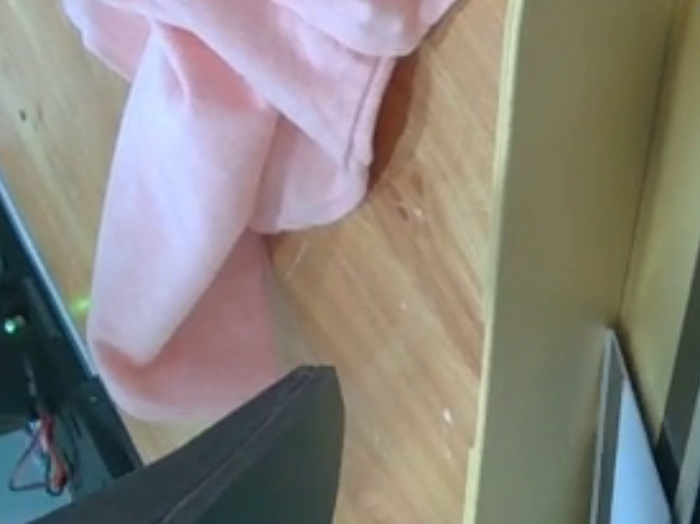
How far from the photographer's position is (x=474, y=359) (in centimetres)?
25.0

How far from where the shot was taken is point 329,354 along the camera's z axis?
1.028 ft

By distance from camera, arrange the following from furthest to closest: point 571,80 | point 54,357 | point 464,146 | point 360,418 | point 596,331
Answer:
point 54,357 > point 360,418 > point 464,146 > point 596,331 > point 571,80

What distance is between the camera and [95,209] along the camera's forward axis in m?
0.46

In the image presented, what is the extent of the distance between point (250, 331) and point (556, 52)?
19.5 cm

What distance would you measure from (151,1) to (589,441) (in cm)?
13.8

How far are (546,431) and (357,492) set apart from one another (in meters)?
0.15

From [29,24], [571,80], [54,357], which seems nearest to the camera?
[571,80]

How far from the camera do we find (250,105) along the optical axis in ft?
0.84

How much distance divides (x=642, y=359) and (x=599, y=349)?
0.02m

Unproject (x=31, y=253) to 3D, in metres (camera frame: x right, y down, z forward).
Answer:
(-0.147, -0.005, 0.555)

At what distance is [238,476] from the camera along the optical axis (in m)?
0.11

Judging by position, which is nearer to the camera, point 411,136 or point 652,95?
point 652,95

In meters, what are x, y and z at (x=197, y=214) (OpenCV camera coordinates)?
(-0.035, -0.011, 0.273)

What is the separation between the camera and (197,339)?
315 mm

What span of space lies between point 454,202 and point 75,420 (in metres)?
0.34

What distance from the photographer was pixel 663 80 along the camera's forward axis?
148 millimetres

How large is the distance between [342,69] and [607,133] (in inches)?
3.59

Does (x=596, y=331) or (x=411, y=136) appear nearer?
(x=596, y=331)

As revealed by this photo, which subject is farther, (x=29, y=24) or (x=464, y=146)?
(x=29, y=24)

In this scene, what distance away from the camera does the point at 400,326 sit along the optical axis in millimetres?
275

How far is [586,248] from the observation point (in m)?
0.16

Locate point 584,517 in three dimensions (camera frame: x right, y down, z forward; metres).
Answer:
(0.042, 0.046, 0.193)
